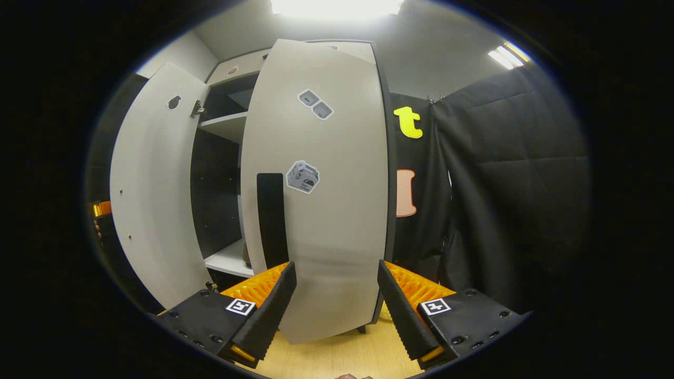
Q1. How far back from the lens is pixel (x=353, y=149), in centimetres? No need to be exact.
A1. 29 cm.

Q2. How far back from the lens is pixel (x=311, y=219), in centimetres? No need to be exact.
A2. 29 cm.

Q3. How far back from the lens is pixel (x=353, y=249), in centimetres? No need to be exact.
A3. 30 cm.

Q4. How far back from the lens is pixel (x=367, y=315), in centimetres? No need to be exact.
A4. 32 cm.

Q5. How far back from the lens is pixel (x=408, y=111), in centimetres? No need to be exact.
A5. 96 cm.

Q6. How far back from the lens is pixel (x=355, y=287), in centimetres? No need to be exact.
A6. 30 cm.

